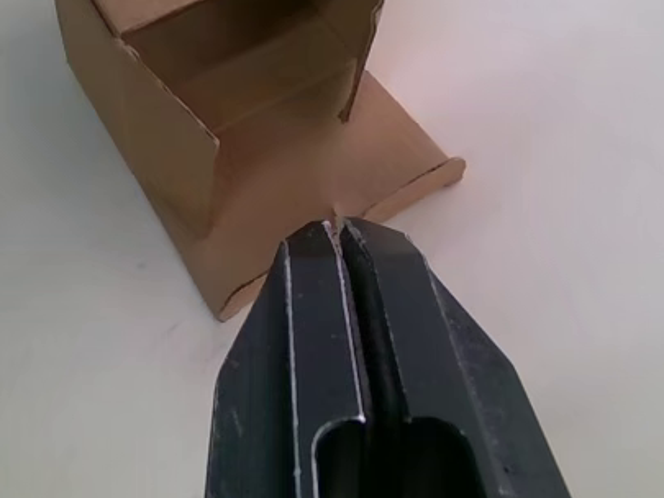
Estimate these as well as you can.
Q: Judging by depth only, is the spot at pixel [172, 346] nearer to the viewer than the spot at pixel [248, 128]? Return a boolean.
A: true
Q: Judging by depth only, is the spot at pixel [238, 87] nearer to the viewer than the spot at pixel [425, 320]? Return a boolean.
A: false
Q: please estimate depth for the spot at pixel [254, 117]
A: about 23.8 centimeters
